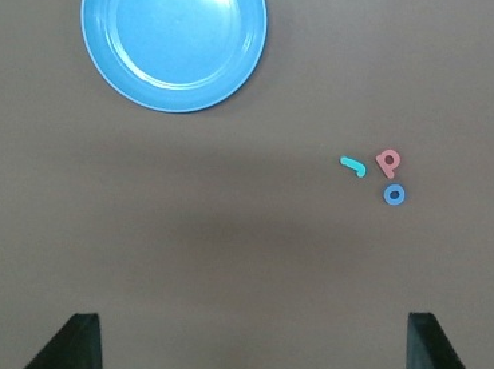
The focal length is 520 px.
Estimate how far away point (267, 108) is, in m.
0.599
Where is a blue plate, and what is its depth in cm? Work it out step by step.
Location: (172, 0)
Opposite edges: (82, 18), (265, 18)
Span in pixels = 265 − 82 = 183 px
True span ≈ 19.8 cm
Distance from the camera = focal length × true span ÷ span in pixels = 520 × 19.8 ÷ 183 = 56.3 cm
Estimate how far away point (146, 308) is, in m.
0.635
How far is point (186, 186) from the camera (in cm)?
61.1
